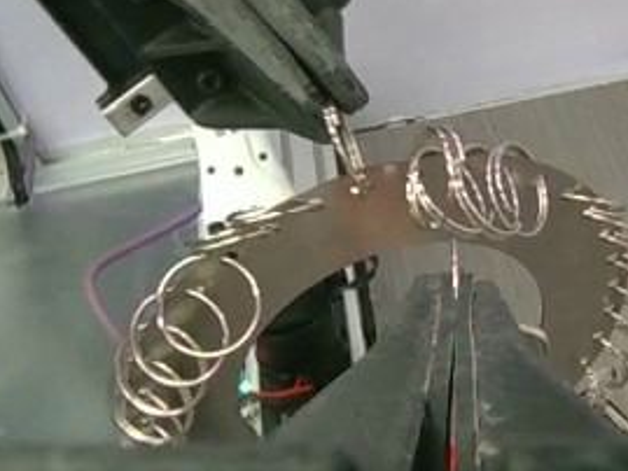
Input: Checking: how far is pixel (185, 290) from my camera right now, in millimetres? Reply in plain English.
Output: The camera is separated from pixel (185, 290) by 204 mm.
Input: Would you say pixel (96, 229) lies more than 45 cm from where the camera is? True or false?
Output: true
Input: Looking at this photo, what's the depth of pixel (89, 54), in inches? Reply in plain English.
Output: Pixel (89, 54) appears at a camera distance of 10.4 in.
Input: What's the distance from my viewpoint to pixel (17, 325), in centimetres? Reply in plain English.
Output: The distance from the camera to pixel (17, 325) is 80.4 cm.
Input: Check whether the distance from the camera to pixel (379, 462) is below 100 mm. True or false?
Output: true
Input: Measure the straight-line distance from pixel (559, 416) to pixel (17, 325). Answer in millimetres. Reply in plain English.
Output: Pixel (559, 416) and pixel (17, 325) sit about 766 mm from each other.
